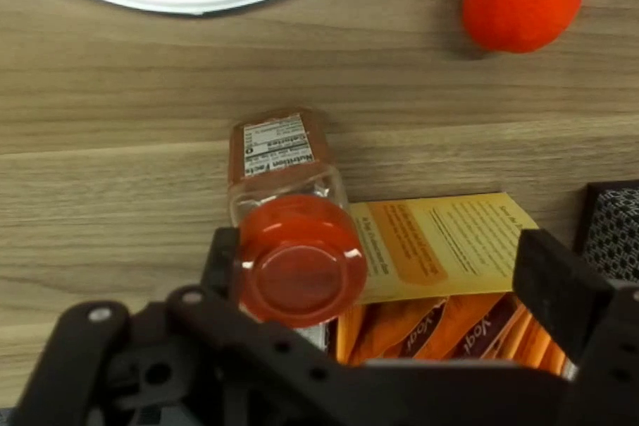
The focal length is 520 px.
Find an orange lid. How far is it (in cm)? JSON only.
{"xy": [304, 271], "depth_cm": 16.2}
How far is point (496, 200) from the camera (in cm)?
27.1
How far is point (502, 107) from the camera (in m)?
0.26
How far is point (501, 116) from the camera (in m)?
0.26
